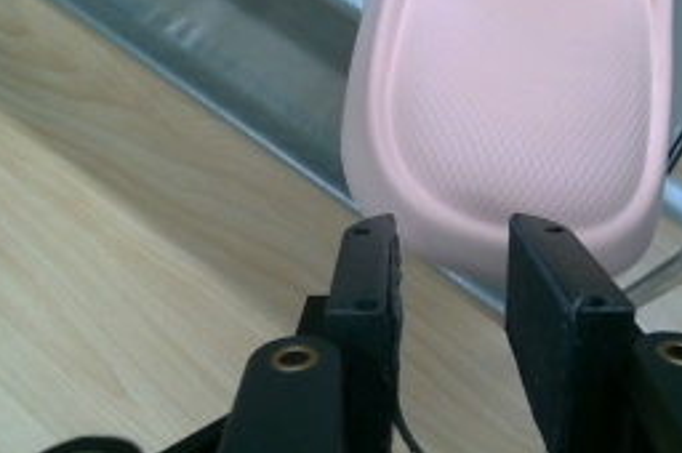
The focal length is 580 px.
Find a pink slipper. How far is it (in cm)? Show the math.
Position in the image: (510, 91)
Edge pixels: (353, 74), (669, 99)
Apparent size = √((669 - 353)² + (99 - 74)²) = 317 px
Actual size ≈ 8.5 cm
Distance from the camera = focal length × actual size / apparent size = 580 × 8.5 / 317 = 15.6 cm
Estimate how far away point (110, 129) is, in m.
0.39
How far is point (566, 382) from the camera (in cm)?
7.5
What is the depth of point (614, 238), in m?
0.14
